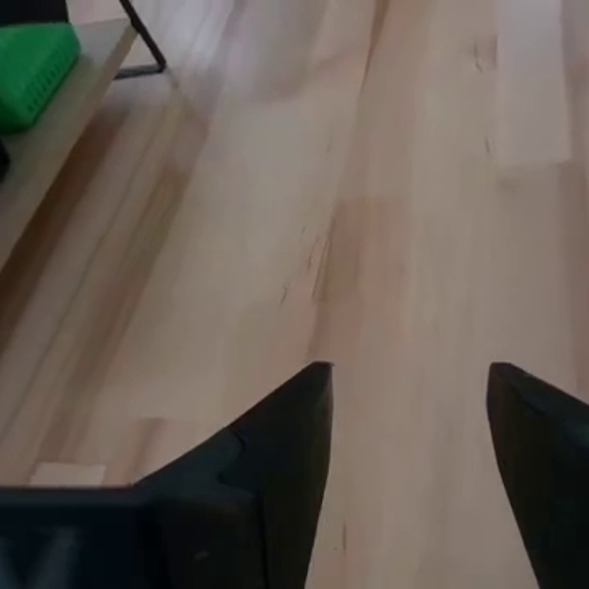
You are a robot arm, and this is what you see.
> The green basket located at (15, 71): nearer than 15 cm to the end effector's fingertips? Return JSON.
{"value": false}
